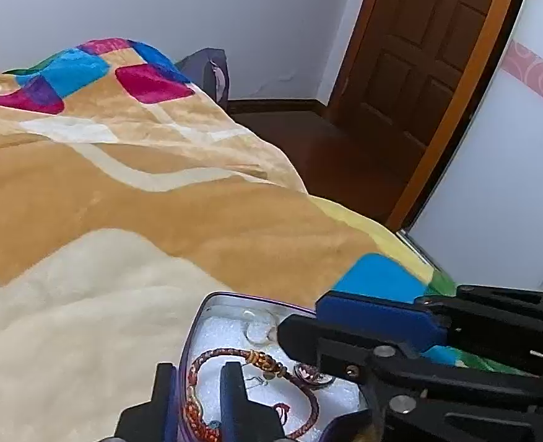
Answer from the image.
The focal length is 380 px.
(1) Check: the purple heart-shaped tin seen at 236,302 nearer than 3.8 inches to camera?
(a) No
(b) Yes
Solution: a
(2) If I'm looking through this camera, how far away is the wooden door seen at 436,4?
(a) 91.2 inches
(b) 58.8 inches
(c) 38.0 inches
(d) 141.3 inches
Solution: b
(3) Which object lies further away from the lens, the spot at 272,172 or the spot at 252,124?
(a) the spot at 252,124
(b) the spot at 272,172
Solution: a
(4) From where this photo was taken, how far away is the spot at 342,103?
(a) 82.7 inches
(b) 52.1 inches
Solution: a
(5) Depth-wise, the spot at 390,111 or the spot at 215,284: which comes first?
(a) the spot at 390,111
(b) the spot at 215,284
Solution: b
(6) In this picture, how far from the camera is the spot at 50,209?
(a) 4.0 inches
(b) 8.4 inches
Solution: b
(7) How far is the spot at 152,251 from me, looking through this camera?
(a) 18.2 inches
(b) 9.0 inches
(c) 6.3 inches
(d) 12.8 inches
Solution: b
